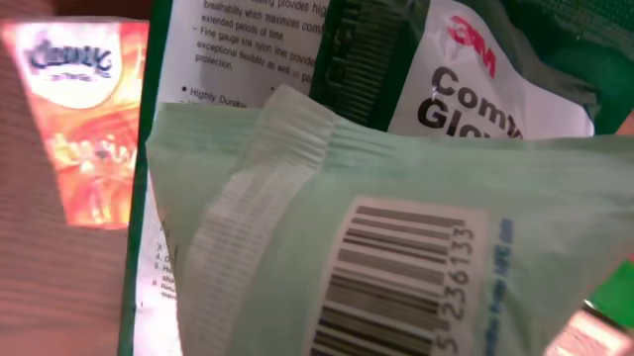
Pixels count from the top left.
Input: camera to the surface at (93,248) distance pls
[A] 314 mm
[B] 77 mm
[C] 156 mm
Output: C
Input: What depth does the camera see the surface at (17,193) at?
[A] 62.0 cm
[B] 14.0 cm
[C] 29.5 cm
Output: B
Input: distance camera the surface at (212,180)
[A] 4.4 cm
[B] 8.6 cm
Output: B
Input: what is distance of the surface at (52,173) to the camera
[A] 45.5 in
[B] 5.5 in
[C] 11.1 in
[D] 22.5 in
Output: B
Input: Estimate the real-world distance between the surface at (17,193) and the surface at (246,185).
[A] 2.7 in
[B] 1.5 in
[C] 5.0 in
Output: C
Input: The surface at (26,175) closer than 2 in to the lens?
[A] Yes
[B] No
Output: B
